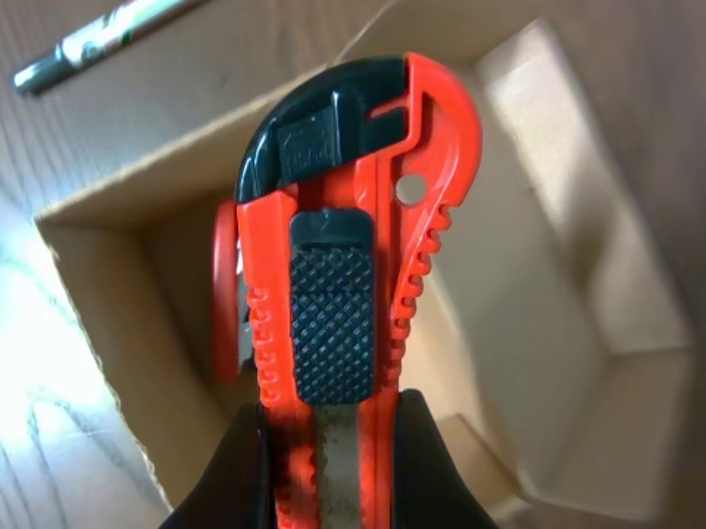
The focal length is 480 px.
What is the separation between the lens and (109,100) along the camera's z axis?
0.283 metres

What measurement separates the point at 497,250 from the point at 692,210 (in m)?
0.147

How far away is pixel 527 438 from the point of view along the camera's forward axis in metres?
0.202

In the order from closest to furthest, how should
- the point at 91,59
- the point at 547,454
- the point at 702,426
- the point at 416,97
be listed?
1. the point at 416,97
2. the point at 547,454
3. the point at 91,59
4. the point at 702,426

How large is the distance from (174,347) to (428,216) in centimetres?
22.8

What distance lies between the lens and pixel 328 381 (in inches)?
2.96

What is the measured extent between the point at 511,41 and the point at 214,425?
283 mm

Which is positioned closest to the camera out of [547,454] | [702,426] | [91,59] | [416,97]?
[416,97]

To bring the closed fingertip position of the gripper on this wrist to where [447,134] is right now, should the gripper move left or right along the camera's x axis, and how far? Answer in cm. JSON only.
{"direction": "right", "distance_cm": 2.1}

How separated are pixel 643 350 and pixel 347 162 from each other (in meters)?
0.276

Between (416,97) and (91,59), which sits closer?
(416,97)

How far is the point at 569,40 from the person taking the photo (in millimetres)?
293

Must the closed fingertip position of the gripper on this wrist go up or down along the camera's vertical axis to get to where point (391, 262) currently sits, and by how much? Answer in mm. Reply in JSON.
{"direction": "up", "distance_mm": 35}

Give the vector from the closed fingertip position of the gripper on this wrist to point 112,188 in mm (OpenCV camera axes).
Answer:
(-93, -66, 95)

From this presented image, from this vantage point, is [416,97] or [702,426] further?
[702,426]

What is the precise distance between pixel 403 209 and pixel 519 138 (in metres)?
0.238

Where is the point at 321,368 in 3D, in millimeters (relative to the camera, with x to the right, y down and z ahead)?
(-5, 16, 75)

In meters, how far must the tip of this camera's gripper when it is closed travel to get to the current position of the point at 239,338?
0.185

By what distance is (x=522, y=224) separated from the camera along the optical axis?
10.68 inches

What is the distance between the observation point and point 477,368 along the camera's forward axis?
19.4cm

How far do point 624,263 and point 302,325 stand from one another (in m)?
0.259

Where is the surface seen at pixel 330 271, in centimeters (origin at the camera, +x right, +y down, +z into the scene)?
(-0.4, 0.1, 7.2)

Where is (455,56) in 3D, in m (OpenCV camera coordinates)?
(0.056, -0.115, 0.266)

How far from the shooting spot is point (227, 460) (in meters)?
0.064

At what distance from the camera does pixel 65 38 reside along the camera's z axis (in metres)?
0.280

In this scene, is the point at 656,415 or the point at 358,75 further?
the point at 656,415

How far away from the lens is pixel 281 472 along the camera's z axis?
7.9 cm
